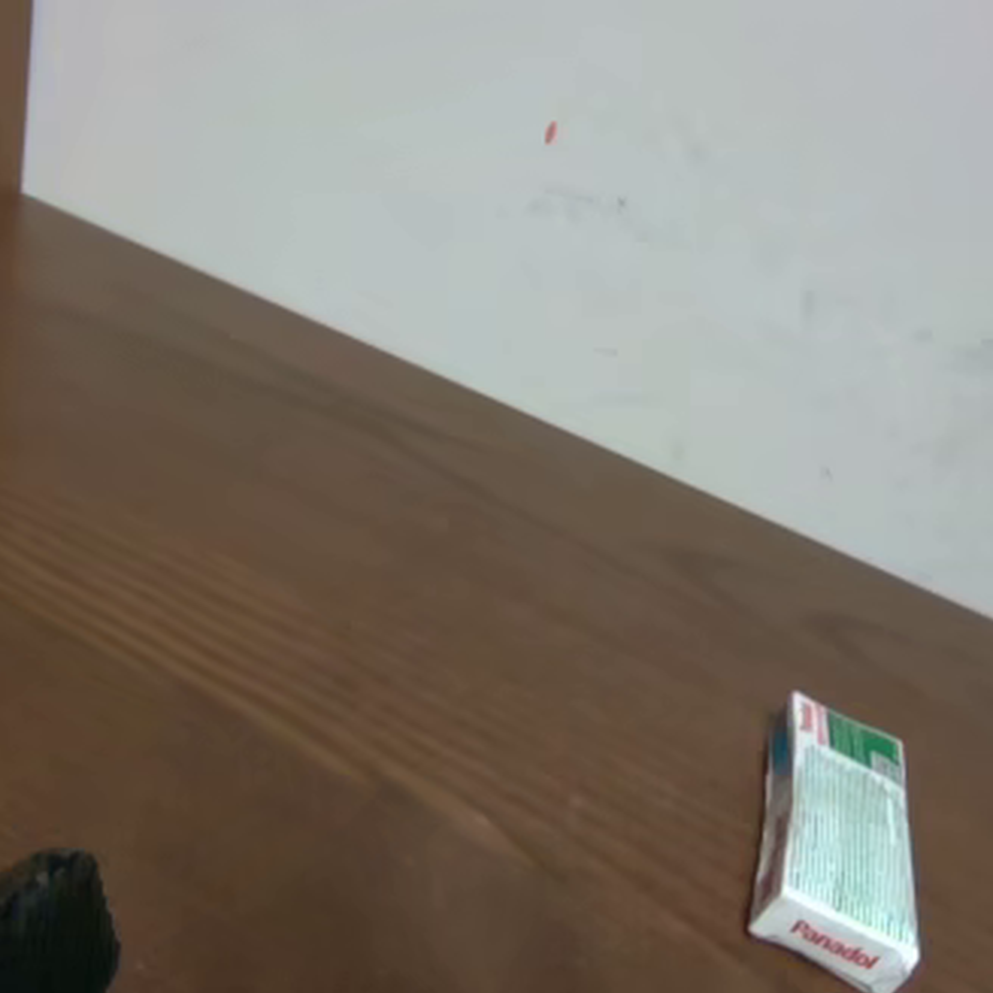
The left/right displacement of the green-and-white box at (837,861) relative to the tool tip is 9.6 cm to the right.
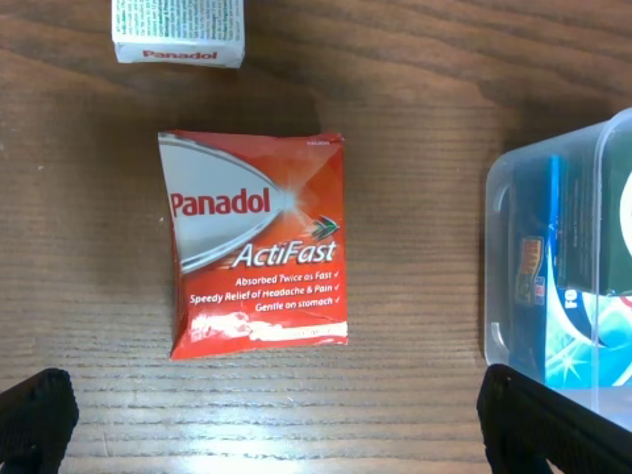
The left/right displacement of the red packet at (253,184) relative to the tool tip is 0.4 cm to the left.
